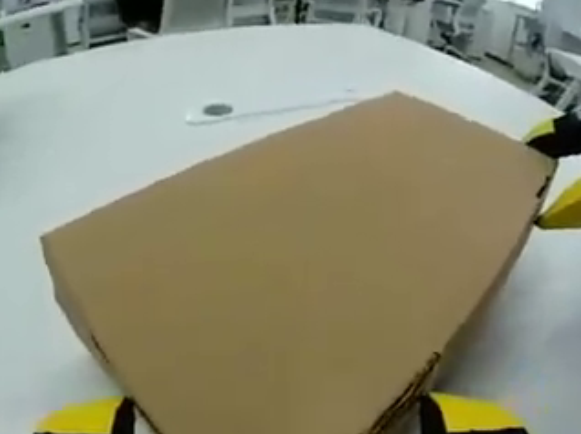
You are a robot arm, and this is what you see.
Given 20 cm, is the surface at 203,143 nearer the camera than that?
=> no
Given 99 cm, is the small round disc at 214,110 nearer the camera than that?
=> yes
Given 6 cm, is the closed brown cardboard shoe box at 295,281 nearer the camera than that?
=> no
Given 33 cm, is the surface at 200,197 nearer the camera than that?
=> yes
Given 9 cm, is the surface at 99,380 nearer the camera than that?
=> no
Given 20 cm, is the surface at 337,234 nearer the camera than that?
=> yes
